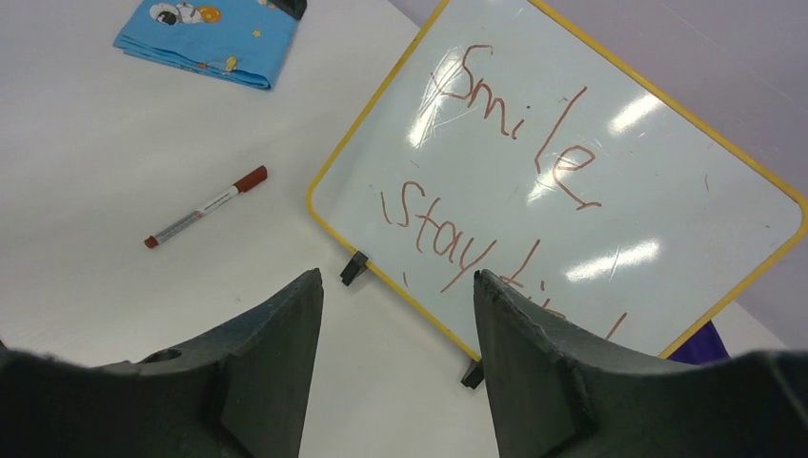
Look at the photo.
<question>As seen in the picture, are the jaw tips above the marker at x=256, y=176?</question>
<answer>No</answer>
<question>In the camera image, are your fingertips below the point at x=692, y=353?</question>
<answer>No</answer>
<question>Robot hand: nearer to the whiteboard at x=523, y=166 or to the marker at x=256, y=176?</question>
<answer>The whiteboard</answer>
